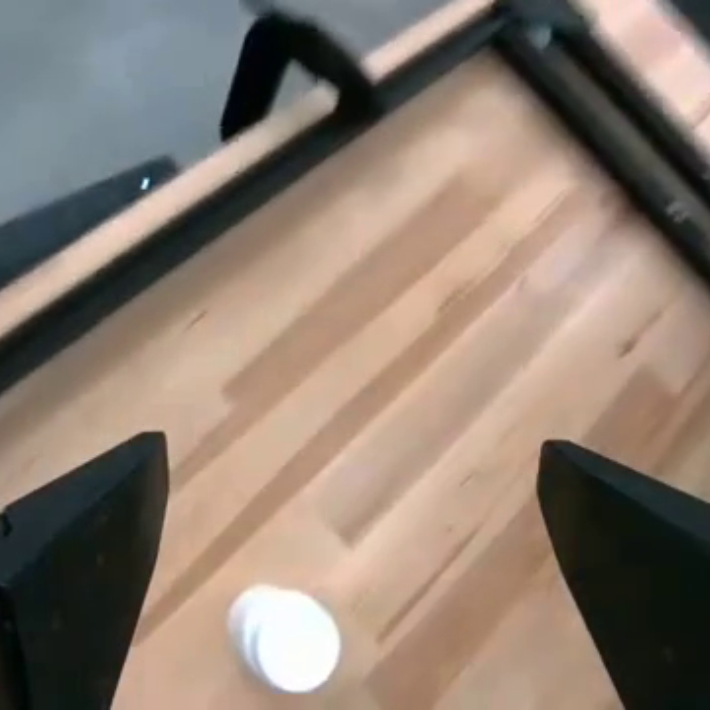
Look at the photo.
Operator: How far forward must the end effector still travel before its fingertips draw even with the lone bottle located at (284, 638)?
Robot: ~11.4 cm.
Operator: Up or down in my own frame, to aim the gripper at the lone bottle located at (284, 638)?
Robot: Down.
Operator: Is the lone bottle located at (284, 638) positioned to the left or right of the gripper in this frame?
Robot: Left.
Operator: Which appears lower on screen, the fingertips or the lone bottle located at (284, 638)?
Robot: The lone bottle located at (284, 638).
